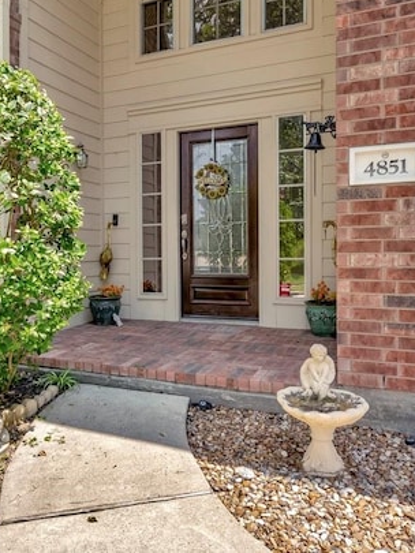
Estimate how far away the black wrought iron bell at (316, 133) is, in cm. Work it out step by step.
Endpoints: (333, 115), (304, 148)
True span ≈ 36.1 cm
Apparent span = √((333 - 304)² + (148 - 115)²) = 44 px
Focal length ≈ 490 px
Distance = focal length · true span / apparent span = 490 · 36.1 / 44 = 402.0 cm
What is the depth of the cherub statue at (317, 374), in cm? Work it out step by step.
Endpoints: (318, 343), (318, 399)
True span ≈ 26.7 cm
Apparent span = 399 - 343 = 56 px
Distance = focal length · true span / apparent span = 490 · 26.7 / 56 = 233.6 cm
